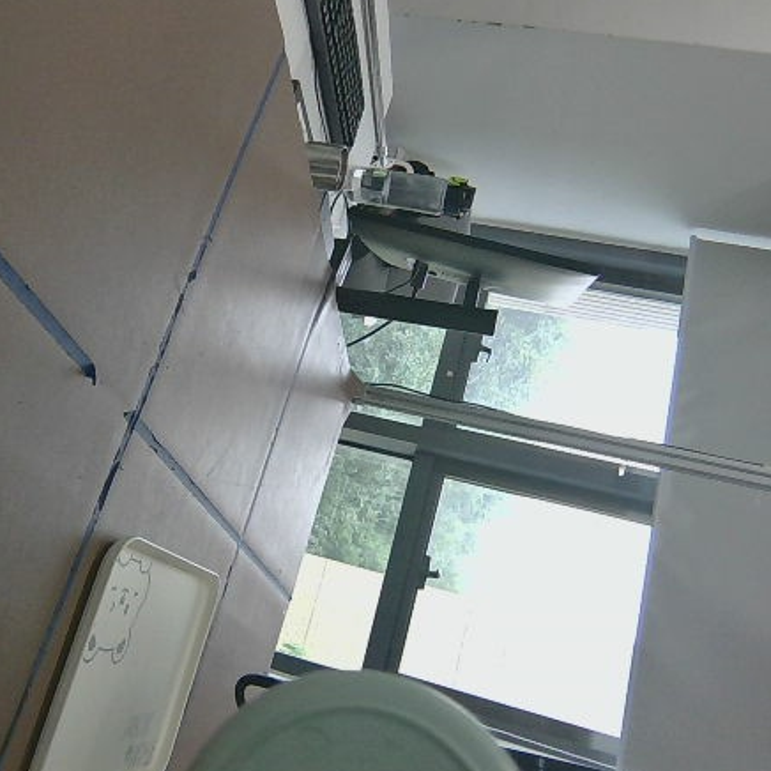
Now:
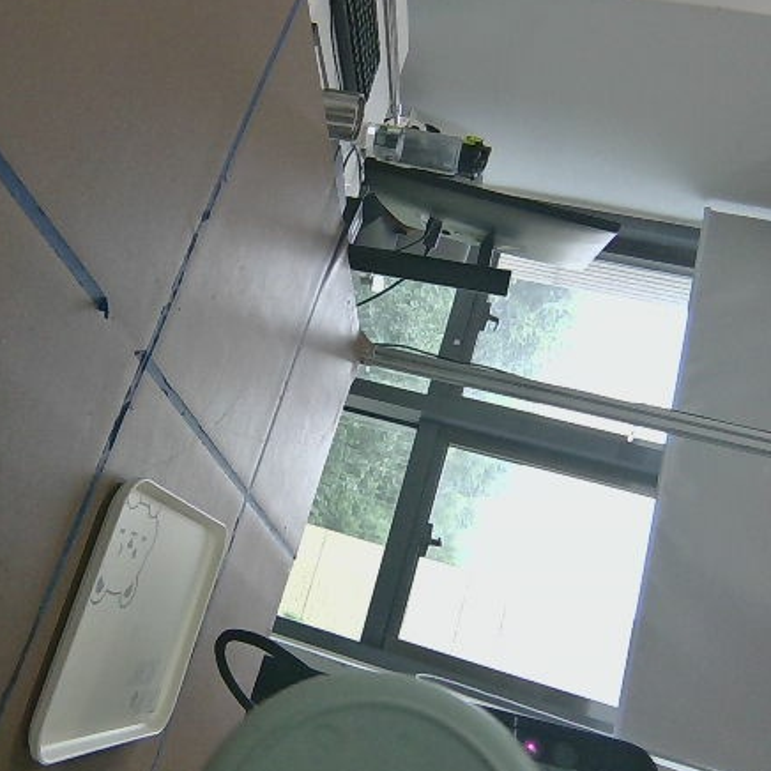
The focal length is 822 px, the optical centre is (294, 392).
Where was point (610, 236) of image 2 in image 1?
[594, 278]
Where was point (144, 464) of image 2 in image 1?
[134, 521]
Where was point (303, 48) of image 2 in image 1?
[285, 107]
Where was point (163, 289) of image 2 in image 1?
[150, 350]
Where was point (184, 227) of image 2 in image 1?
[170, 289]
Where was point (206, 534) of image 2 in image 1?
[198, 585]
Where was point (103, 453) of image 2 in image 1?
[93, 514]
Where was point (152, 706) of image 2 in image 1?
[148, 758]
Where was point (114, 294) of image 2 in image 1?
[101, 360]
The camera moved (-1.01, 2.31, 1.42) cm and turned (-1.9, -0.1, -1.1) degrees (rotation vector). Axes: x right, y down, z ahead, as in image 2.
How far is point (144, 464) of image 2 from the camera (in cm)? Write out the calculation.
Match in image 1: (134, 521)
Lens distortion: small
Without the rotation = (134, 521) rotated by (1.9, 0.1, 1.1) degrees = (134, 490)
Shift in y = 490 - 464 = 26 px
Pixels from centre = 490 - 392 = 98 px
Depth = (focal length * move down - pixels from centre * move ahead) / shift = (822 * 2.31 - 98 * 1.42) / 26 = (1898.82 - 139.16) / 26 = 1759.66 / 26 = 67.7 cm
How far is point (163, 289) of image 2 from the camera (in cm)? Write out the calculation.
Match in image 1: (150, 350)
Lens distortion: small
Without the rotation = (150, 350) rotated by (1.9, 0.1, 1.1) degrees = (152, 320)
Shift in y = 320 - 289 = 31 px
Pixels from centre = 320 - 392 = -72 px
Depth = (focal length * move down - pixels from centre * move ahead) / shift = (822 * 2.31 - (-72) * 1.42) / 31 = (1898.82 - (-102.24)) / 31 = 2001.06 / 31 = 64.6 cm
